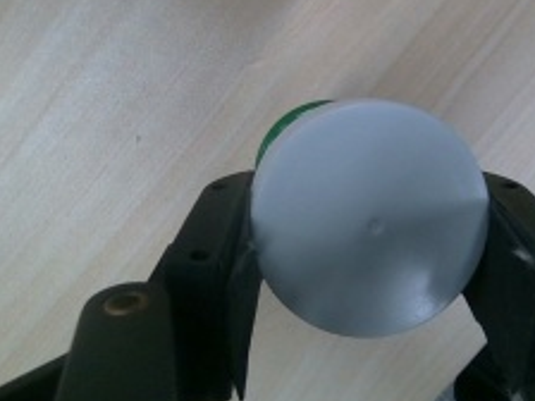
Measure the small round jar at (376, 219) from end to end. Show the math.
Physical span ≈ 3.7 cm
Endpoints: (251, 219), (488, 219)
Span in the image = 488 - 251 = 237 px
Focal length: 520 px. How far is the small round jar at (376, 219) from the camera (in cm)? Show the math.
Depth = focal length * physical span / span in the image = 520 * 3.7 / 237 = 8.1 cm
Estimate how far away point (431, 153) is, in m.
0.079
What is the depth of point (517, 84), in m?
0.201
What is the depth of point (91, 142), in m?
0.183
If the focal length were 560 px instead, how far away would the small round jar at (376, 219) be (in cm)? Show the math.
Depth = focal length * physical span / span in the image = 560 * 3.7 / 237 = 8.7 cm
